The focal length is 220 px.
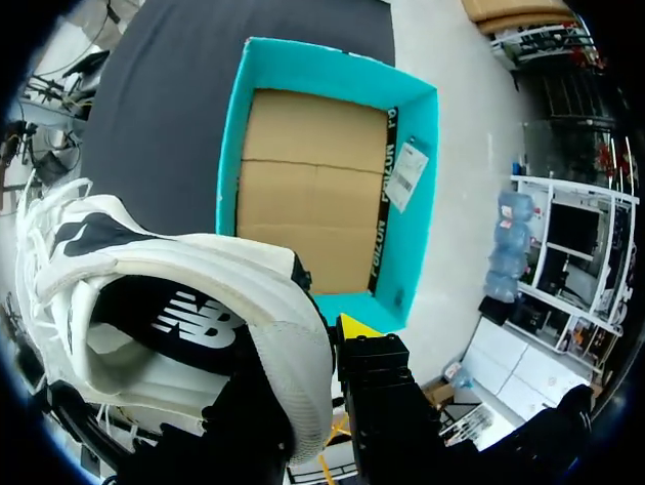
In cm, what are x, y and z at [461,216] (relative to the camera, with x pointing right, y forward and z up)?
(115.3, 153.2, 20.7)

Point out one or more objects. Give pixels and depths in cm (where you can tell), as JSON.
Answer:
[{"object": "white shoe", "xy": [179, 292]}, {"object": "teal shoebox", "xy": [333, 78], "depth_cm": 26.6}]

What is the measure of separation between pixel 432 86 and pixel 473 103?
6.401 ft

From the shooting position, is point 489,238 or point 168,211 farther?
point 489,238

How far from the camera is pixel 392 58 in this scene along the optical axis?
356 millimetres

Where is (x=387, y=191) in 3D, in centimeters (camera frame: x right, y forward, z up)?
(12.4, 39.4, 9.7)

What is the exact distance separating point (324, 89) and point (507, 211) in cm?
225.1

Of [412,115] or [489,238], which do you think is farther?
[489,238]

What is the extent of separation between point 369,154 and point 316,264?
0.24 metres

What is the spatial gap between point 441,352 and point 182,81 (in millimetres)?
2764

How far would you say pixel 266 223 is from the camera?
1.224 ft

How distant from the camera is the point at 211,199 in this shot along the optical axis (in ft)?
1.11

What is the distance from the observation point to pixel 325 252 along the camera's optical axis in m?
0.42

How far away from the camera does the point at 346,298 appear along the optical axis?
1.404 ft

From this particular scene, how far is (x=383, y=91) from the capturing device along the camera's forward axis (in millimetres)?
292

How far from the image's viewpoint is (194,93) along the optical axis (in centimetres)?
27.7

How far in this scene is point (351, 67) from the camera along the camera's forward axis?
0.23 metres

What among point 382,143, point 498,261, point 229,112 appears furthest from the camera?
point 498,261
